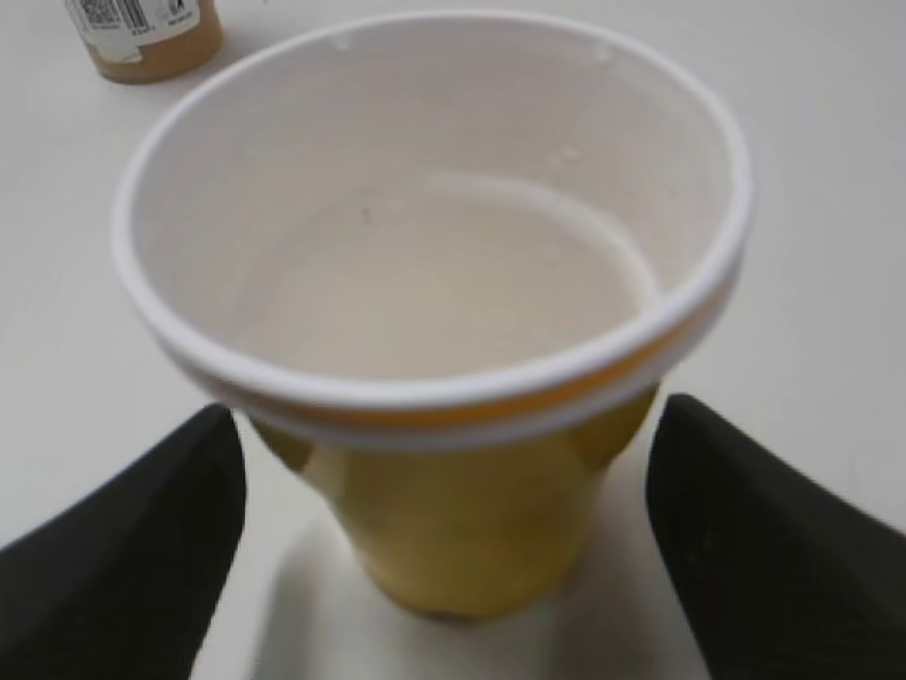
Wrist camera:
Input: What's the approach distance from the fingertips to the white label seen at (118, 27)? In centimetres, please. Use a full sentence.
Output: Along where the gripper points, the separation between its tips and the white label seen at (118, 27) is 16.9 centimeters.
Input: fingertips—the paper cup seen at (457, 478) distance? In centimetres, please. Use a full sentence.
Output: The paper cup seen at (457, 478) lies roughly 5.1 centimeters from the fingertips.
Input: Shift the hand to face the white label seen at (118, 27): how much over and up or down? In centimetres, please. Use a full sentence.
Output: Lining up the fingers on the white label seen at (118, 27) means moving them 11.3 centimeters left and 6.3 centimeters up.
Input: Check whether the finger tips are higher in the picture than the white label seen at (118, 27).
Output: No.
